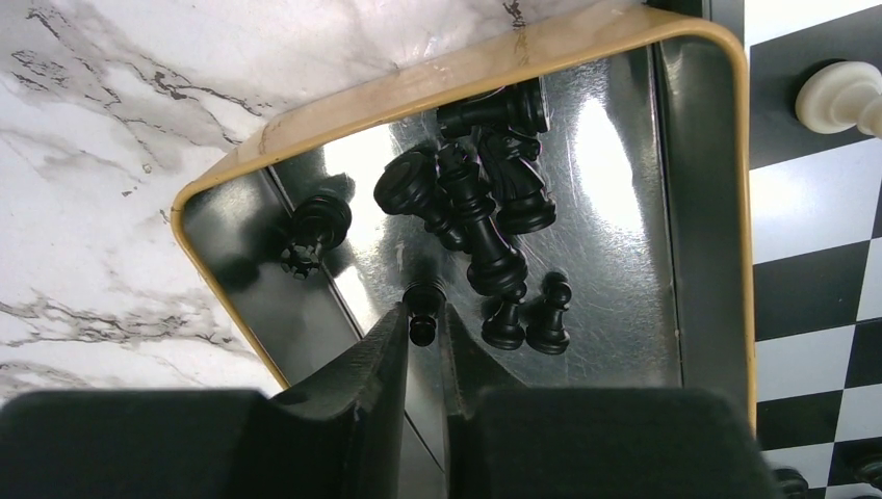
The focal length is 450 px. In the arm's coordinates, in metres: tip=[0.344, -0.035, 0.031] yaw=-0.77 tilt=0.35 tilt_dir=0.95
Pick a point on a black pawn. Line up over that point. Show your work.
Black pawn: at (546, 333)
Going straight down, the gripper lands at: (426, 289)
Offset right in the picture: about 0.043 m
Offset up in the picture: about -0.010 m
Picture right, in the arm's axes = (cos(yaw), sin(yaw)) = (cos(-0.77), sin(-0.77)) = (0.718, -0.696)
Picture up, in the arm's axes = (-sin(yaw), cos(yaw)) = (0.696, 0.718)
Move = offset right * picture right + offset up * picture up = 0.043 * (0.718, -0.696) + (-0.010) * (0.696, 0.718) = (0.024, -0.037) m
Target = tip + move = (0.344, -0.035) + (0.024, -0.037) = (0.368, -0.072) m
Length of the move = sqrt(0.024^2 + (-0.037)^2) = 0.044 m
Lined up before moving (within 0.02 m)? 0.044 >= 0.02, so no
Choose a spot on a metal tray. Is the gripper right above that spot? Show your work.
Metal tray: at (641, 67)
Going straight down, the gripper lands at: (426, 289)
Offset right in the picture: about 0.058 m
Offset up in the picture: about 0.075 m
Picture right, in the arm's axes = (cos(yaw), sin(yaw)) = (cos(-0.77), sin(-0.77)) = (0.718, -0.696)
Picture up, in the arm's axes = (-sin(yaw), cos(yaw)) = (0.696, 0.718)
Move = offset right * picture right + offset up * picture up = 0.058 * (0.718, -0.696) + 0.075 * (0.696, 0.718) = (0.094, 0.013) m
Target = tip + move = (0.344, -0.035) + (0.094, 0.013) = (0.438, -0.022) m
Length of the move = sqrt(0.094^2 + 0.013^2) = 0.095 m
Lined up (within 0.02 m)? 0.095 >= 0.02, so no
